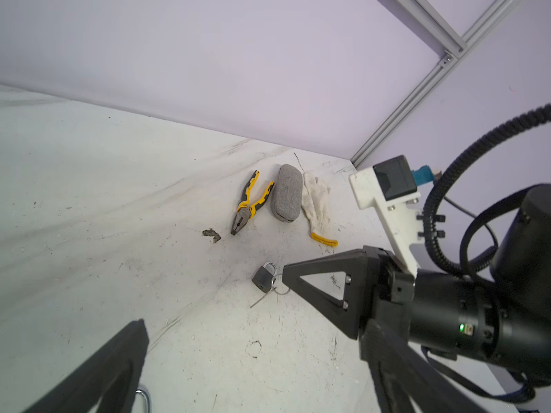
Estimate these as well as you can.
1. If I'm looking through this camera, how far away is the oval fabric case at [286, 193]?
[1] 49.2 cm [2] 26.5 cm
1
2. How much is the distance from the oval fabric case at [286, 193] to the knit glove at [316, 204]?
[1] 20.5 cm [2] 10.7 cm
2
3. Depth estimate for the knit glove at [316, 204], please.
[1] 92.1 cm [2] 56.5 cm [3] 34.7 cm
2
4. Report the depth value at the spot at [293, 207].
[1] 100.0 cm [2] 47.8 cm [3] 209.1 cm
2
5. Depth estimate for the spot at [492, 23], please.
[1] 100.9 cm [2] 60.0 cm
2
